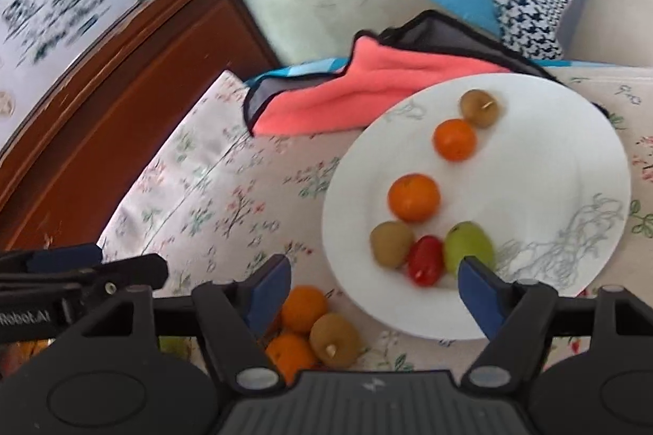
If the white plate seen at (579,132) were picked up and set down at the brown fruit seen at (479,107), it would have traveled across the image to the left.
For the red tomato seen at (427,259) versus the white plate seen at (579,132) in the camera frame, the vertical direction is down.
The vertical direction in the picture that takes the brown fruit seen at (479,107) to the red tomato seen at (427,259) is down.
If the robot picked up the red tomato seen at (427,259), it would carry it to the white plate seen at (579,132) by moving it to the right in the frame.
